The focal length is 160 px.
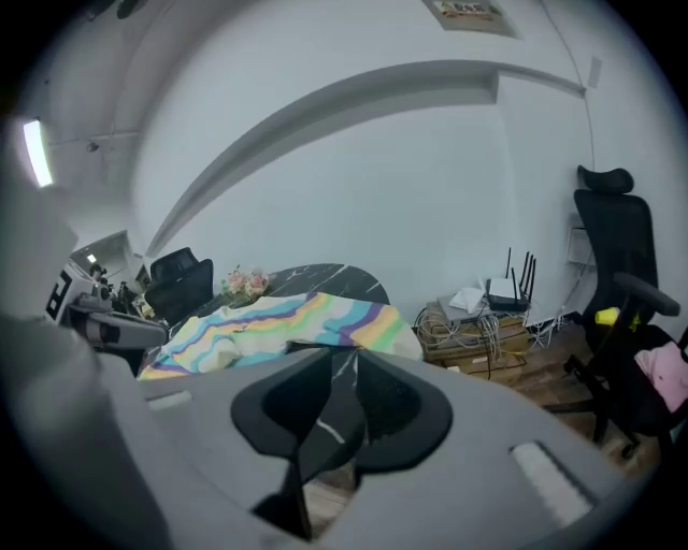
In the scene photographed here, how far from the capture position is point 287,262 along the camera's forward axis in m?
1.045

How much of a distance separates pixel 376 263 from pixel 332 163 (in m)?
0.579

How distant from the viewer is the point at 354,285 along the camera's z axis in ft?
1.385

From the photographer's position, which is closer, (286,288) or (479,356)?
(286,288)

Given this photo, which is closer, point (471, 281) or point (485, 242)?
point (485, 242)

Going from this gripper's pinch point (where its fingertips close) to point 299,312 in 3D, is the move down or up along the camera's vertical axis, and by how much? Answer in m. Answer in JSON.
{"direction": "down", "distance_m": 0.039}

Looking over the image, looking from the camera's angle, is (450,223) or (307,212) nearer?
(450,223)

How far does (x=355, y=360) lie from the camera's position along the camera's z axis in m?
0.206

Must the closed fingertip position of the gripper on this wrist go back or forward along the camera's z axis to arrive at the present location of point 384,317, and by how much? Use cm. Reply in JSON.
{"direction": "forward", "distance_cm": 16.2}

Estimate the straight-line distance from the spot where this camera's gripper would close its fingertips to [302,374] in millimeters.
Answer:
37

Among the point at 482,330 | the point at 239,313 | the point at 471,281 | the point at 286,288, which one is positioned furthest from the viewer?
the point at 471,281

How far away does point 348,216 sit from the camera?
32.46 inches

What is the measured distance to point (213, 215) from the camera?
1.080m

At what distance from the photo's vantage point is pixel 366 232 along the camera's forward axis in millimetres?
835

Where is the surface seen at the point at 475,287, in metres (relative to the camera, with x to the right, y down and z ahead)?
(0.721, 0.100, 0.777)

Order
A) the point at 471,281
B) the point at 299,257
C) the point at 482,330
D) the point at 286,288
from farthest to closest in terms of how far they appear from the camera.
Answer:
the point at 299,257
the point at 471,281
the point at 482,330
the point at 286,288

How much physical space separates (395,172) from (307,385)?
2.748 feet

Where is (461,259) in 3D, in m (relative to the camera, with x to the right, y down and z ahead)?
(0.600, -0.054, 0.755)

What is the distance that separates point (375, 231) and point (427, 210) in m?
0.278

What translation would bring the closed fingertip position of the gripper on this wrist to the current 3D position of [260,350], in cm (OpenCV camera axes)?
(-14.7, 9.0, 14.2)

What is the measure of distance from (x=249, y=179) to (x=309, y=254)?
639 mm

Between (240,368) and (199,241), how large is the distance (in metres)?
1.890

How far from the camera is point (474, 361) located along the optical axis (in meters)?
0.622

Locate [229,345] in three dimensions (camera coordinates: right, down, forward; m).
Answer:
(-0.233, 0.149, 0.261)

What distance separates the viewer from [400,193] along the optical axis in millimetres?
717

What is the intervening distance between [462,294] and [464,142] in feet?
2.442

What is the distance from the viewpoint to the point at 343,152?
27.63 inches
